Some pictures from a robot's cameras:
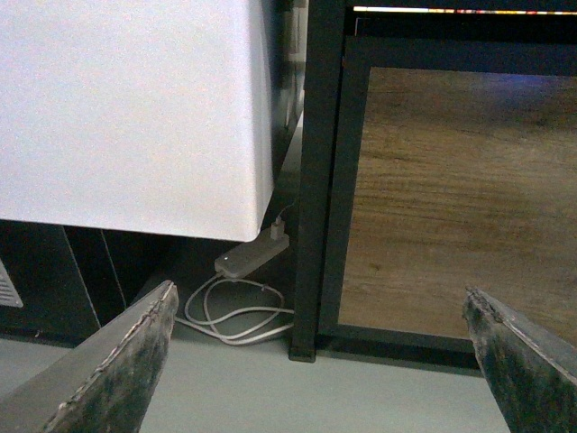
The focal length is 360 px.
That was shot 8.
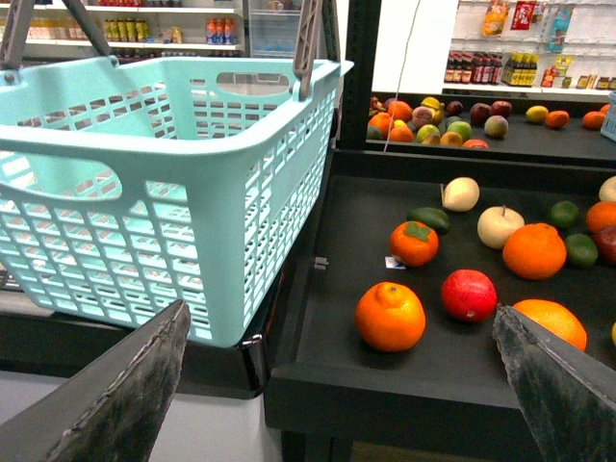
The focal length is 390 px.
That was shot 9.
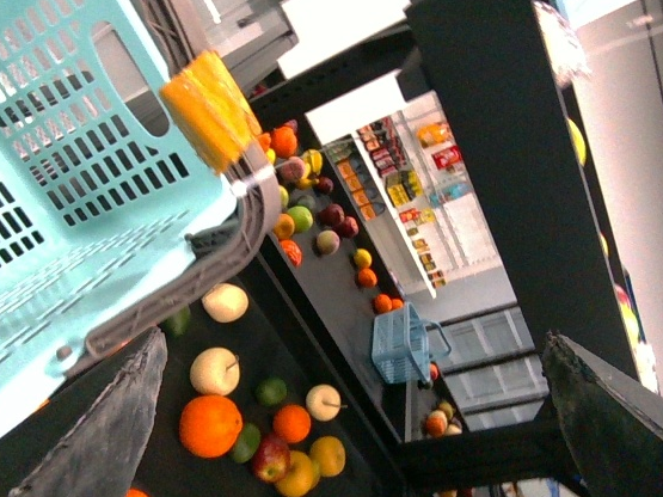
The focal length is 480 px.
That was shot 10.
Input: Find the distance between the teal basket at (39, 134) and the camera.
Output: about 432 mm
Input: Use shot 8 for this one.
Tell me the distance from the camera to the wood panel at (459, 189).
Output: about 466 mm
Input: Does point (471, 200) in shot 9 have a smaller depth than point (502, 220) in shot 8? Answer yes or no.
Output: no
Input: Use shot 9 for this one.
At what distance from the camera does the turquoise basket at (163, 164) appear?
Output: about 199 mm
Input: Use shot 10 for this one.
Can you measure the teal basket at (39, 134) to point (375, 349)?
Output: about 1400 mm
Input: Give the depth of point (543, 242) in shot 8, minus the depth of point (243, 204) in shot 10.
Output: 247 mm
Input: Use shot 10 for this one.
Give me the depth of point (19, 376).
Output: about 203 mm
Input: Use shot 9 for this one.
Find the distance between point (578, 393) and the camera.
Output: about 72 mm
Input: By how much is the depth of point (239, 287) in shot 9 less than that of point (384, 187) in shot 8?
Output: 207 mm
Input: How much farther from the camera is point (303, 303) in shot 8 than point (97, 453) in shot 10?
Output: 564 mm
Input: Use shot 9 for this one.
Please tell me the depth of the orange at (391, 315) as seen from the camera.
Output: about 476 mm
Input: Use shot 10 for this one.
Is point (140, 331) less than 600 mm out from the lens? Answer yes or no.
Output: yes
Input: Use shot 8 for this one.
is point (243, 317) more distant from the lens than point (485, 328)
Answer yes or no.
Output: yes
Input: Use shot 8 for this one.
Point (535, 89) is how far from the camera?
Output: about 391 mm
